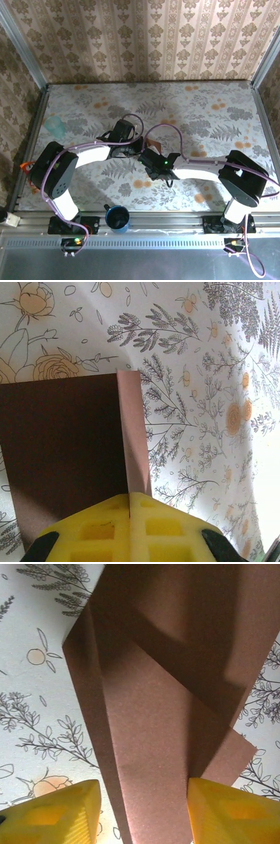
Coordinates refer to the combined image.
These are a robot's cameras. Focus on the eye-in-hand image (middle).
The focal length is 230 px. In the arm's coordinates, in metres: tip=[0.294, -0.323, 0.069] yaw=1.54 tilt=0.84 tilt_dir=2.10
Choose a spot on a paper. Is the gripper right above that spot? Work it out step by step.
Paper: pixel (65, 450)
Where the gripper would land: (75, 481)
Offset right in the picture ≈ -0.005 m
Offset up in the picture ≈ 0.018 m
Picture right, in the arm's axes = (cos(yaw), sin(yaw)) = (cos(1.54), sin(1.54)) = (0.031, 1.000)
Picture up, in the arm's axes = (-sin(yaw), cos(yaw)) = (-1.000, 0.031)
Move = offset right × picture right + offset up × picture up = -0.005 × (0.031, 1.000) + 0.018 × (-1.000, 0.031) = (-0.018, -0.004) m
Goal = tip + move = (0.294, -0.323) + (-0.018, -0.004) = (0.276, -0.327) m
Distance to move = √((-0.018)² + (-0.004)²) = 0.018 m
Lined up (within 0.02 m)? 0.018 < 0.02, so yes
